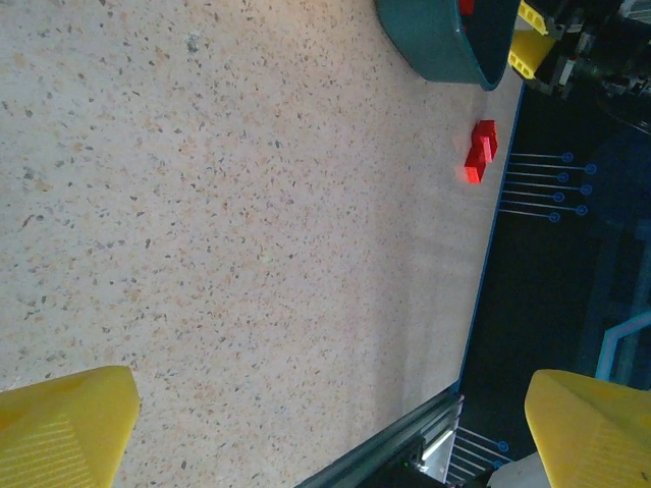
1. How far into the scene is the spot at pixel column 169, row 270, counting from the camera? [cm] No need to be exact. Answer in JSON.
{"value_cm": 19}
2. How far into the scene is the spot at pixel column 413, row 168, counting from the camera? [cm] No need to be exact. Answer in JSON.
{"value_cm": 40}
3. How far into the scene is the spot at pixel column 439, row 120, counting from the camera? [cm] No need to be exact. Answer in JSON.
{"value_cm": 43}
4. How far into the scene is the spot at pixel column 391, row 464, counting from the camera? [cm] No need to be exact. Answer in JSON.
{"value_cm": 50}
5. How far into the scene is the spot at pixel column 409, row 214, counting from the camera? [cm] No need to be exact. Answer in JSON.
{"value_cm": 41}
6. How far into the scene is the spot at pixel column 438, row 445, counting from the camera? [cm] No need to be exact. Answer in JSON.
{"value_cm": 67}
